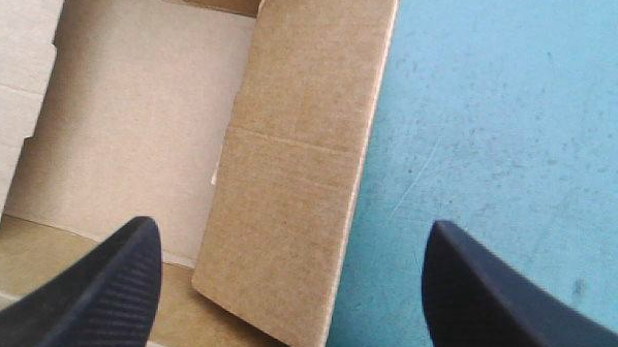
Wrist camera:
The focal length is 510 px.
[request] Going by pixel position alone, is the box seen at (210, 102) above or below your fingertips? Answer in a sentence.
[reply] In the picture, the box seen at (210, 102) is above the fingertips.
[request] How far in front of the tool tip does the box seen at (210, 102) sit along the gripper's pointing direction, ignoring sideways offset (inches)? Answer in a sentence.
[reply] The axial distance from the jaws to the box seen at (210, 102) is 9.5 in.
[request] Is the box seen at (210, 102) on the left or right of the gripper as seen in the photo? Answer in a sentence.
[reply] With the gripper as reference, the box seen at (210, 102) sits to the left.
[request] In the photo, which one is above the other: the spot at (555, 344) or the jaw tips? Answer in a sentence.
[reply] The jaw tips appear above the spot at (555, 344) in the photo.
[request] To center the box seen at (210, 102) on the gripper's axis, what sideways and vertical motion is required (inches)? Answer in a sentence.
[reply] The in-plane displacement from the gripper axis to the box seen at (210, 102) amounts to 2.2 in to the left and 1.7 in down.
